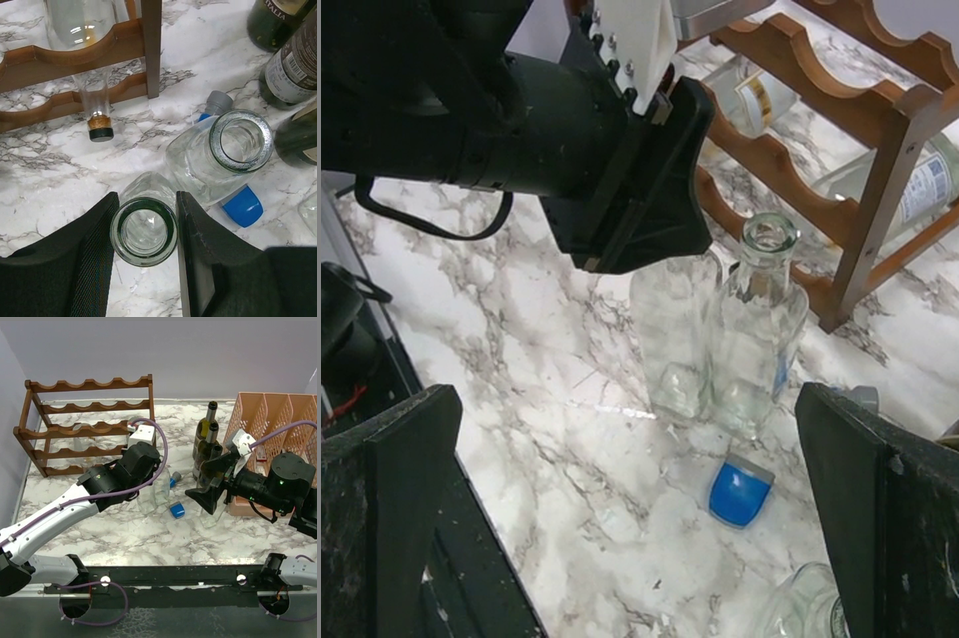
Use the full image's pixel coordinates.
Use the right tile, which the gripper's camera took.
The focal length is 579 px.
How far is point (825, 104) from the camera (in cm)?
38.9
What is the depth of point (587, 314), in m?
0.60
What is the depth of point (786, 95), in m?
0.66
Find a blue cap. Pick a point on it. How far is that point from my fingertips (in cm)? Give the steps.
Where the fingertips would meet: pixel (629, 396), depth ≈ 14.9 cm
Blue cap: pixel (740, 489), depth ≈ 47.2 cm
Forward = object depth - fingertip depth = 47.2 - 14.9 = 32.3 cm
Right of the fingertips ≈ 7.9 cm
Down from the fingertips ≈ 11.8 cm
Total distance = √(forward² + right² + down²) = √(32.3² + 7.9² + 11.8²) = 35.3 cm
